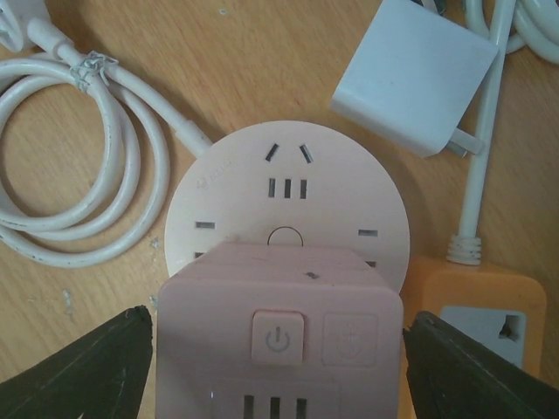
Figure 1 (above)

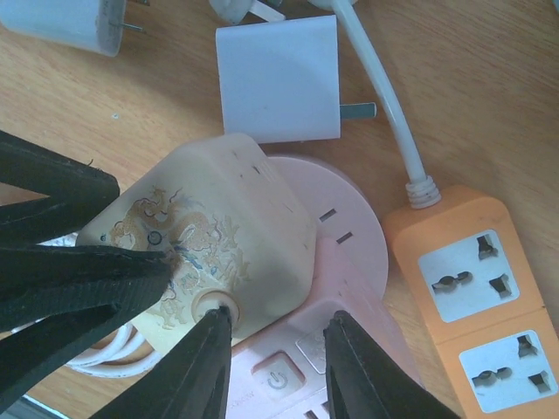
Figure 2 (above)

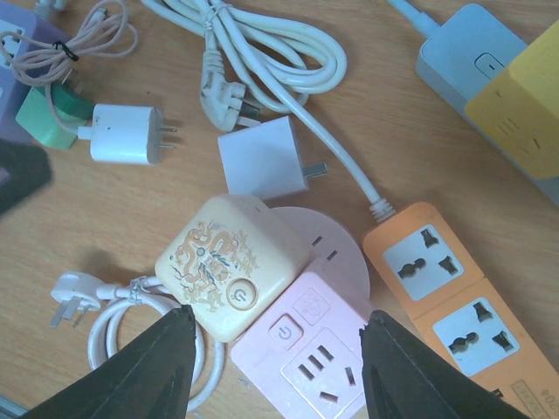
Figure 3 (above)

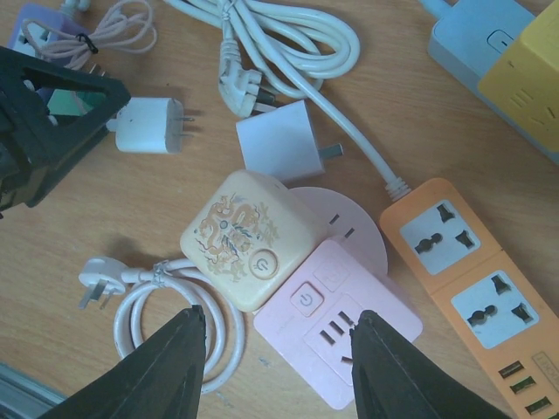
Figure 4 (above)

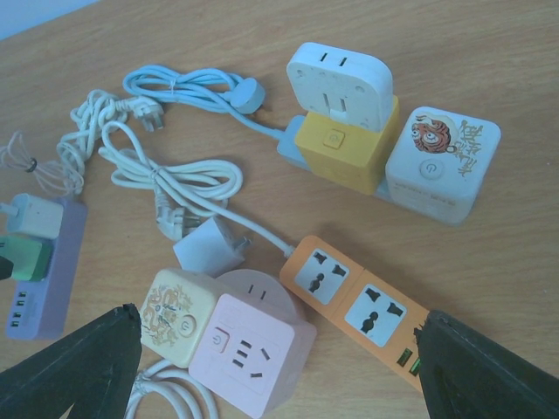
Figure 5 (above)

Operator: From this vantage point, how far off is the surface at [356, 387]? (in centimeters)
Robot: 26.9 centimetres
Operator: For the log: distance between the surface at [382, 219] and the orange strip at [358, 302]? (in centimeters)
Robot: 8.1 centimetres
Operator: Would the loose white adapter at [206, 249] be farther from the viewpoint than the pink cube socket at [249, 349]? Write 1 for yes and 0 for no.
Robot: 1
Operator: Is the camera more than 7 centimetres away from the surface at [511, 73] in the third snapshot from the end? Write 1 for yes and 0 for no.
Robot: 1
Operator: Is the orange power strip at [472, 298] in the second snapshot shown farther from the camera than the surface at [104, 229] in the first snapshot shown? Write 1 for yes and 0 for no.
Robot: 0
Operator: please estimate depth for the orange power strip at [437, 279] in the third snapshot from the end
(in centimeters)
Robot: 19.6 centimetres
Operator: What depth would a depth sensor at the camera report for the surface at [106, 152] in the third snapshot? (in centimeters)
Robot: 24.4 centimetres
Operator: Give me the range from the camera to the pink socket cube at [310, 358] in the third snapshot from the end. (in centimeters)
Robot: 15.3 centimetres
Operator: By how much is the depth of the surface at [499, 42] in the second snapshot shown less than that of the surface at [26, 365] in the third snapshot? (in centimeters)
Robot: 13.5 centimetres
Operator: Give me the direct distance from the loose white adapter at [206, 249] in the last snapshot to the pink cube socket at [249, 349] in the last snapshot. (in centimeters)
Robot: 12.3 centimetres
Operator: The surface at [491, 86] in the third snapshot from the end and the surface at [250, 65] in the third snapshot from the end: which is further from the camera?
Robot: the surface at [250, 65] in the third snapshot from the end
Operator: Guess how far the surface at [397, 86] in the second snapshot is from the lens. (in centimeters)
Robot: 16.2 centimetres
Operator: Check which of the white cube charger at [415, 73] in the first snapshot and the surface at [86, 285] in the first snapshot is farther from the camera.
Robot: the surface at [86, 285] in the first snapshot
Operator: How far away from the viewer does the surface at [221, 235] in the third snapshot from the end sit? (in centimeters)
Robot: 16.1 centimetres
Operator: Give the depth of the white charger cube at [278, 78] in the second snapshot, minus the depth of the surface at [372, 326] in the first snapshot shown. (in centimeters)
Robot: 6.3 centimetres
